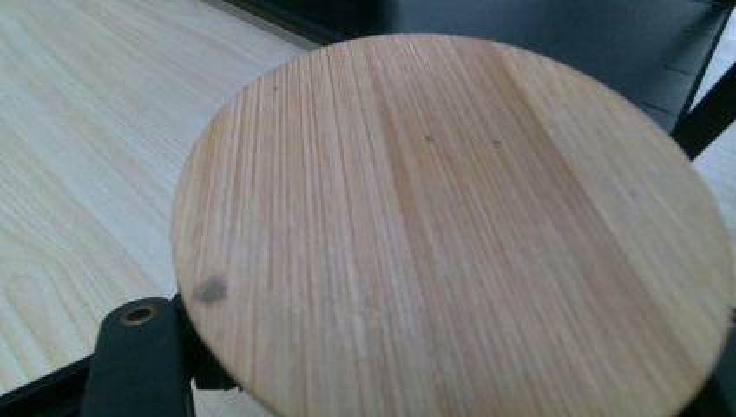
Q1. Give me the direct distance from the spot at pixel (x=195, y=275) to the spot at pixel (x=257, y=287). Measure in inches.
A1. 0.5

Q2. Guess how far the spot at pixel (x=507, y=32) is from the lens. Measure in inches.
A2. 9.0

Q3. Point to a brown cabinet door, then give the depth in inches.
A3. Not in view

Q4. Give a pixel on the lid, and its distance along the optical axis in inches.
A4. (x=452, y=226), 2.6 inches

